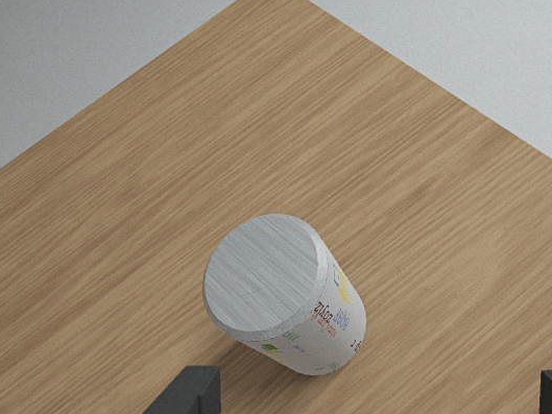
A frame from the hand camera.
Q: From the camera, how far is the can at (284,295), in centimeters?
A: It's 21.9 cm away.
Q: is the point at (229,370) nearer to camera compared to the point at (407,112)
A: Yep.
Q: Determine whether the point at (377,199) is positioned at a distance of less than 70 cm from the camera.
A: Yep.
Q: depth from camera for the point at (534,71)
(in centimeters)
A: That's 122.1 cm.
